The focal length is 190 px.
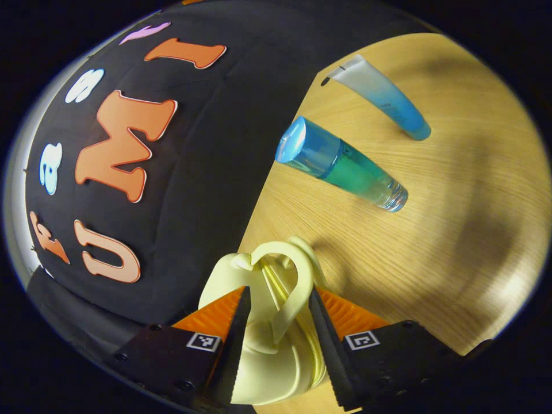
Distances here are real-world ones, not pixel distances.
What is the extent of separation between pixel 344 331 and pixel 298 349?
8.1 centimetres

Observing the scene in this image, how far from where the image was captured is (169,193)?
0.562 m

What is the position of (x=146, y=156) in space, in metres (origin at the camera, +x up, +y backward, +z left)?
(0.197, -0.484, 0.434)

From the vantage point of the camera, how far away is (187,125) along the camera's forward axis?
1.693 feet

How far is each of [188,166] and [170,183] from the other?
0.300 ft

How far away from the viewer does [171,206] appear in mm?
576

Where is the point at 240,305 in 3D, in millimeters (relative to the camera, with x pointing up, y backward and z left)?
(-77, -110, 25)

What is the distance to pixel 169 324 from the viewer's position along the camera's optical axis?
672 millimetres

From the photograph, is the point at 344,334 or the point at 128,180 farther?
the point at 128,180

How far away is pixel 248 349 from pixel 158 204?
608mm

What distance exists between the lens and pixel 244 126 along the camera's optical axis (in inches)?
23.68

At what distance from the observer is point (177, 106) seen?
47.4 centimetres

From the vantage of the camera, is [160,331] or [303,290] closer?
[160,331]

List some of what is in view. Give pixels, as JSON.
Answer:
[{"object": "small pale-yellow suitcase", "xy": [269, 356]}, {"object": "wooden table", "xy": [456, 241]}, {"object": "blue-green bottle", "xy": [338, 167]}, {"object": "blue-and-white tube", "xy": [382, 98]}]

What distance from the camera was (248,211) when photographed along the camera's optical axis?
2.338ft

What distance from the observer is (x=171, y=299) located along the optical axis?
65.6 cm

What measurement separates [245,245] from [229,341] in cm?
62.4

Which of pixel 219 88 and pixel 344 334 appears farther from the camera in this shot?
pixel 219 88
